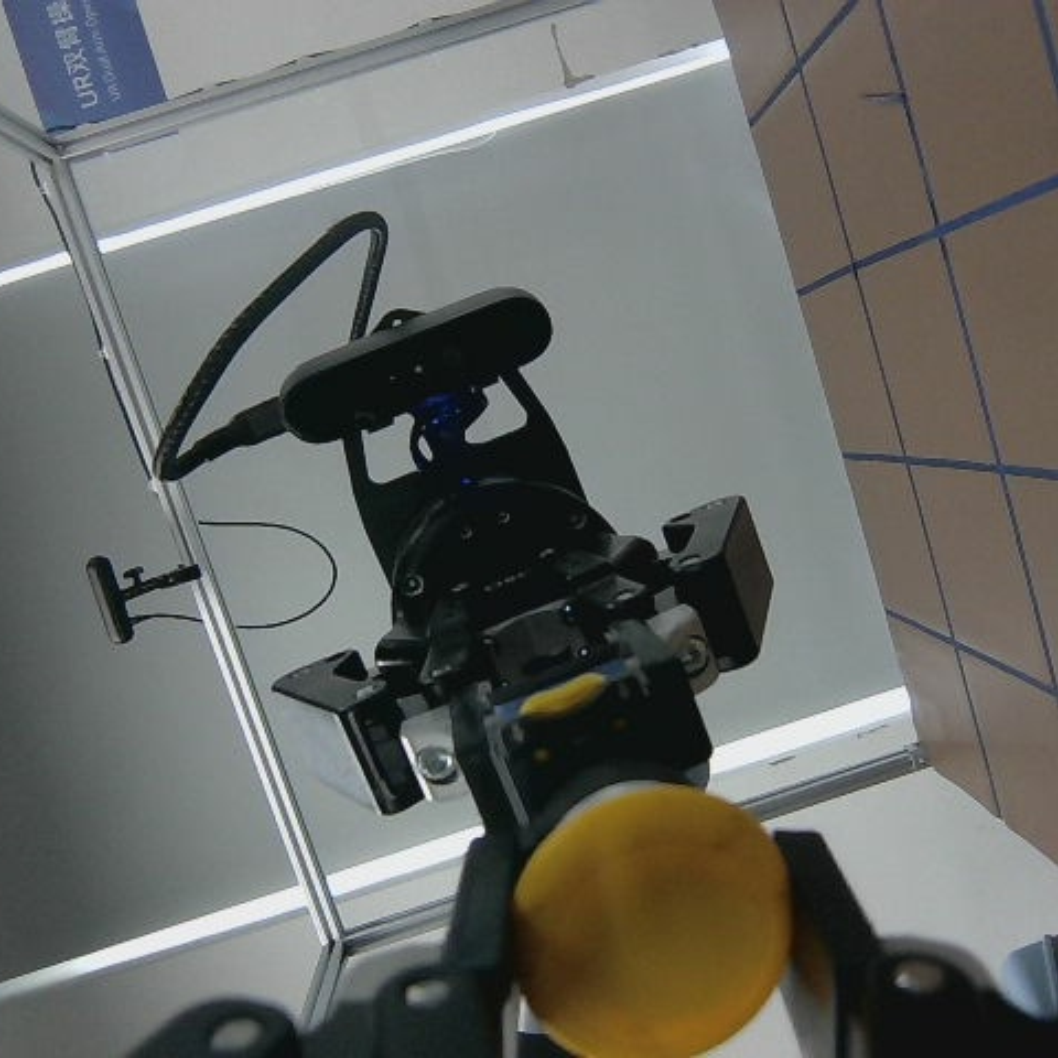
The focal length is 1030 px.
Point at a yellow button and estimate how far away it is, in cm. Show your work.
Pixel: (651, 909)
Opposite edges: (514, 922), (790, 922)
Size in the image = 790 - 514 = 276 px
Physical size ≈ 3.7 cm
Depth = focal length × physical size / size in the image = 1030 × 3.7 / 276 = 13.8 cm
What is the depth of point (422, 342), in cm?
31.1
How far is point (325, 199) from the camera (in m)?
2.38
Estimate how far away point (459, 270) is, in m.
2.41
